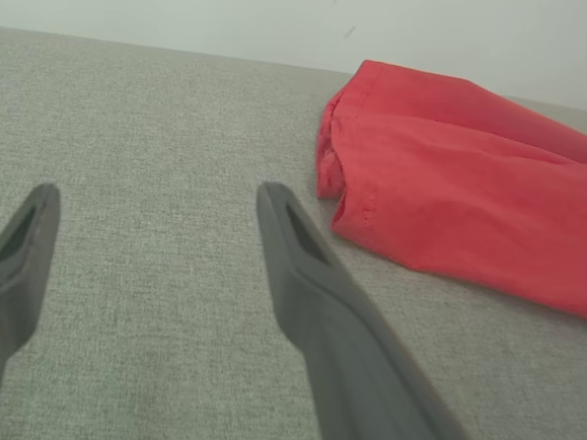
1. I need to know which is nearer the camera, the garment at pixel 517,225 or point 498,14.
garment at pixel 517,225
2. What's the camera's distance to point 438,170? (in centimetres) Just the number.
31.4
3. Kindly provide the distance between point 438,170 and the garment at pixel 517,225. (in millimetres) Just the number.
49
